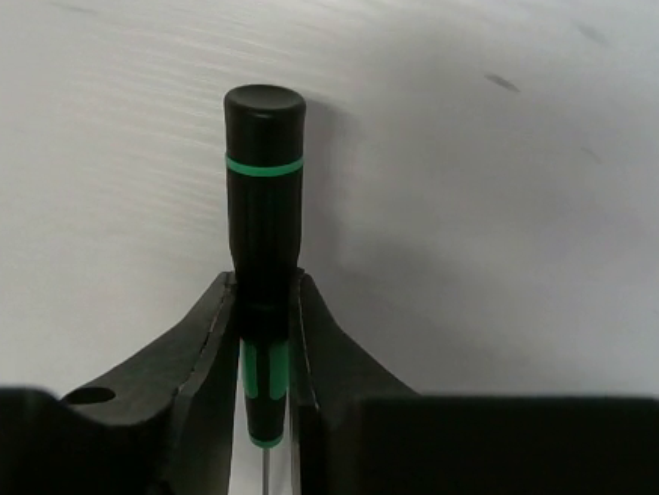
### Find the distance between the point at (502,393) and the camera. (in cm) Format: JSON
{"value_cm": 17.0}

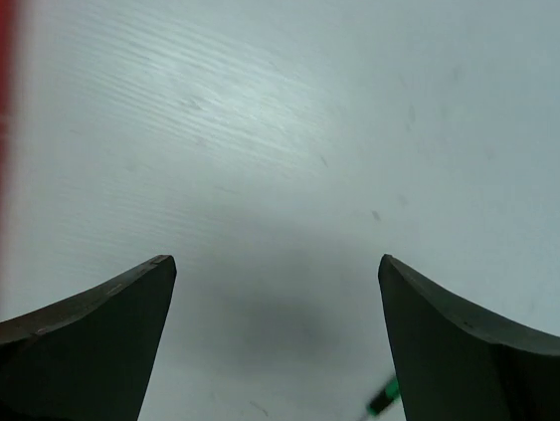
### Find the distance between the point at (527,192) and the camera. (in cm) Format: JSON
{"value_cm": 27.5}

